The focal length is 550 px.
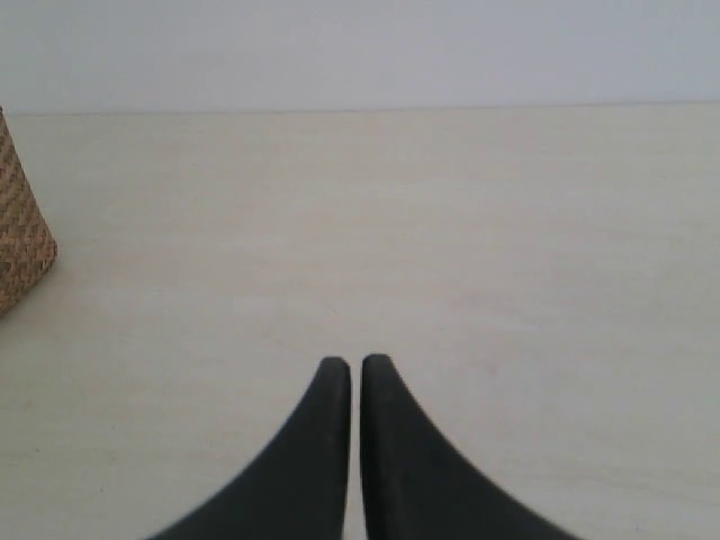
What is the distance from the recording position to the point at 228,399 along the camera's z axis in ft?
1.121

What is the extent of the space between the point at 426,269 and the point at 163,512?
23.7 cm

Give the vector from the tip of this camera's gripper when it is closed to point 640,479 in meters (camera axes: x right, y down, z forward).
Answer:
(0.140, 0.083, 0.157)

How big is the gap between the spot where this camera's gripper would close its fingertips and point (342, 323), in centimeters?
26.5

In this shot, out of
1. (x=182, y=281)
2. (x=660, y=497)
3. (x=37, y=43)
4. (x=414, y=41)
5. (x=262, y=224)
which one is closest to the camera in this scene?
(x=660, y=497)

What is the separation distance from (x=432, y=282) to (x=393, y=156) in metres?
0.205

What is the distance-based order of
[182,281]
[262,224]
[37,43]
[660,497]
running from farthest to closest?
[37,43]
[262,224]
[182,281]
[660,497]

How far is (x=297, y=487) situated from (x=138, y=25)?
0.715 meters

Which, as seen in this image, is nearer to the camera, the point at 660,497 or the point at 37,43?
the point at 660,497

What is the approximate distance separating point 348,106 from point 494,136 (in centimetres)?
19.0

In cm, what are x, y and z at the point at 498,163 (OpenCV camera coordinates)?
(13.7, -8.1, 54.1)

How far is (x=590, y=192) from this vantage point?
1.589 feet

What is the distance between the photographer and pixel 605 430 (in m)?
0.301

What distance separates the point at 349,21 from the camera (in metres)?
0.620

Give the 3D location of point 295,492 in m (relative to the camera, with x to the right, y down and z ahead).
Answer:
(-0.008, 0.030, 0.069)

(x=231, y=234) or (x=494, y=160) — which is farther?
(x=494, y=160)

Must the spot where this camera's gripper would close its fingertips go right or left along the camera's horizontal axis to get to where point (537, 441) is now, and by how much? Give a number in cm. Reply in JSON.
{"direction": "right", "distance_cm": 9.6}

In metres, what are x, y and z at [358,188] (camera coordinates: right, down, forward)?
(0.000, -0.056, 0.530)

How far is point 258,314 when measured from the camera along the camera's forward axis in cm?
40.0

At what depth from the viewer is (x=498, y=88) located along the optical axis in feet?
2.085

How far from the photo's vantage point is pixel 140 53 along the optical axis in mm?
691

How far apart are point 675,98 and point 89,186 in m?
0.636

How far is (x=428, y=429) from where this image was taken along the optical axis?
3.43 inches

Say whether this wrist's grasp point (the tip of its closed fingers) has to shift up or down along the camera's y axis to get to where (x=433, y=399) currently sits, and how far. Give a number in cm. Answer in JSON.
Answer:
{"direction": "down", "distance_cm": 5.8}

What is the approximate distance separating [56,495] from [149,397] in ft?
0.229

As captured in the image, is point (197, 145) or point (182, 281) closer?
point (182, 281)

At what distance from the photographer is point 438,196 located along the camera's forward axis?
505 mm
